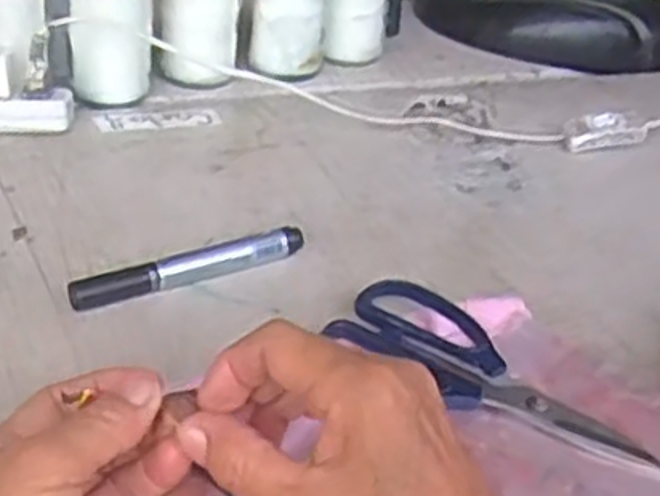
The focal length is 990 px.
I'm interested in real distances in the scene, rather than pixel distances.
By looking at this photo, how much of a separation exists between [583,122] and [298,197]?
240 millimetres

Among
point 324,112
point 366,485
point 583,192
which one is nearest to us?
point 366,485

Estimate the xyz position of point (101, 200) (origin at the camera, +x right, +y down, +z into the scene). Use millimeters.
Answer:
(-141, -29, 609)

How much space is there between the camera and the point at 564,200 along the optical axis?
2.203 ft

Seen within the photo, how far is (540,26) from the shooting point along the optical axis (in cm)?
95.0

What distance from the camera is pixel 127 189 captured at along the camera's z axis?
62.1cm

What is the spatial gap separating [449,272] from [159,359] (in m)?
0.185

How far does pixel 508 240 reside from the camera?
0.621m

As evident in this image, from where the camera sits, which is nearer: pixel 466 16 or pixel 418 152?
pixel 418 152

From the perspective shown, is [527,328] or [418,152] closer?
[527,328]

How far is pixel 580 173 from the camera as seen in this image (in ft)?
2.331

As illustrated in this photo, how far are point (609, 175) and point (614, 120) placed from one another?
52mm

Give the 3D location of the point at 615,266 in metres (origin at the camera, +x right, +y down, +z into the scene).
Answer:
(0.176, 0.011, 0.613)

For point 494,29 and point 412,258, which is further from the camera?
point 494,29

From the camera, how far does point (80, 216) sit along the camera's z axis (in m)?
0.588

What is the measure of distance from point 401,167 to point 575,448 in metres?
0.296

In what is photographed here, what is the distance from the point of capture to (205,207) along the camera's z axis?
0.613 m

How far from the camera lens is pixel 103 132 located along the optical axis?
0.700 meters

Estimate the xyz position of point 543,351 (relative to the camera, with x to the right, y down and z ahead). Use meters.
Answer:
(0.107, 0.052, 0.500)

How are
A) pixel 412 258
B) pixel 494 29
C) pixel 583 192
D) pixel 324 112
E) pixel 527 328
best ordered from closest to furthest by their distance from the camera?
pixel 527 328, pixel 412 258, pixel 583 192, pixel 324 112, pixel 494 29

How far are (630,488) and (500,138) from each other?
0.377 m

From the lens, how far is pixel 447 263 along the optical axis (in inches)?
23.23

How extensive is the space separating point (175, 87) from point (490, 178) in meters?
0.268
